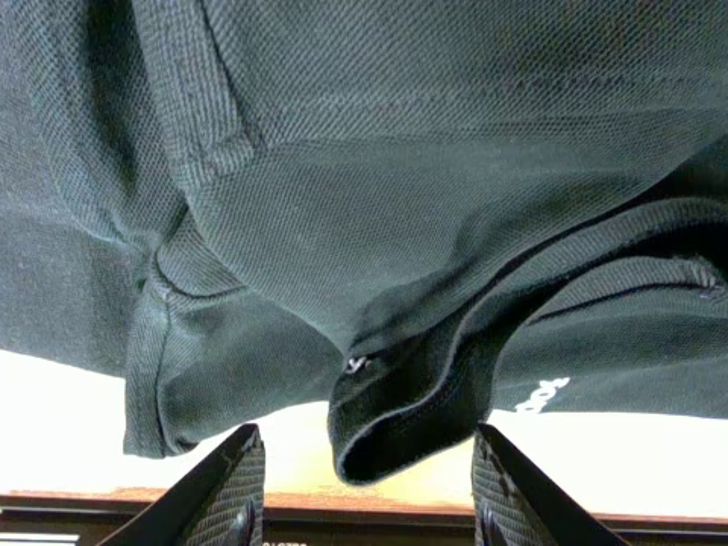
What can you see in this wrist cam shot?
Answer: Dark fabric with seams and folds, a pale surface under it, and two black ridged gripper fingers at the bottom edge.
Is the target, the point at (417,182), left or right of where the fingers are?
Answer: Right.
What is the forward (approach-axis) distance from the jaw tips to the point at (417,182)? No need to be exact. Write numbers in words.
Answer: Three centimetres.
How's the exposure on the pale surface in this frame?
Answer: It's overexposed, with large areas blown out to white.
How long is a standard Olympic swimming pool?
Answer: An Olympic swimming pool is 50 metres long.
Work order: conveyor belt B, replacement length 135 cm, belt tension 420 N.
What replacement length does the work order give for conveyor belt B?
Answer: The replacement length is 135 cm.
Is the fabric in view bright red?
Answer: No, it's dark.
